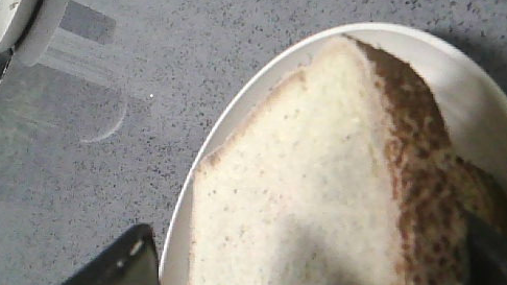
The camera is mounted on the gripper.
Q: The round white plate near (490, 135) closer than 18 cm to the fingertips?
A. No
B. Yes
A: B. Yes
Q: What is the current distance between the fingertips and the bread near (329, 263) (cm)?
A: 1 cm
